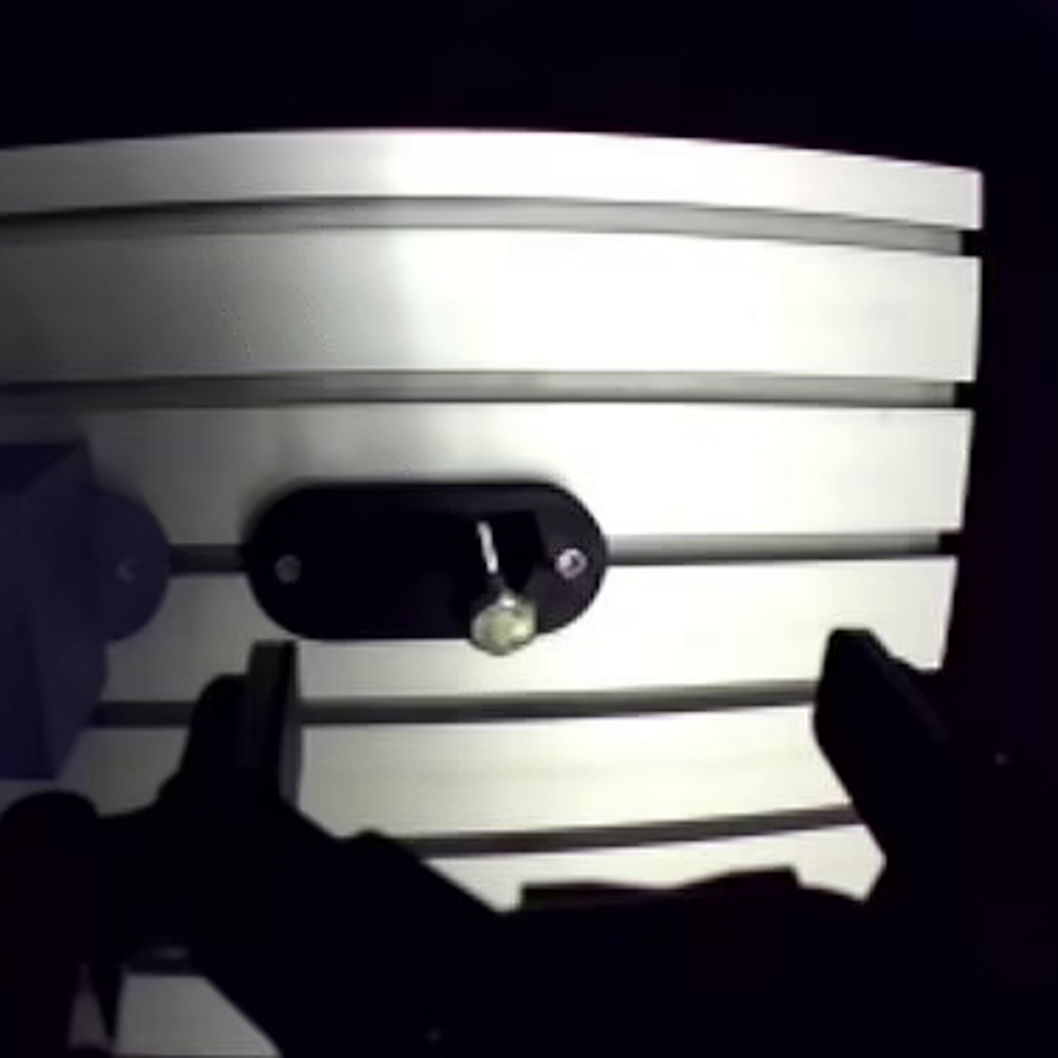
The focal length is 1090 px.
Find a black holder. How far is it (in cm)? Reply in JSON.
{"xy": [370, 550], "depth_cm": 30.5}
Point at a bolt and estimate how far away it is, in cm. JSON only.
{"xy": [496, 617], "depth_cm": 26.8}
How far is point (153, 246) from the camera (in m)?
0.293
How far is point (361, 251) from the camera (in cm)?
29.5
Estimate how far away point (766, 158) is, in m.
0.290
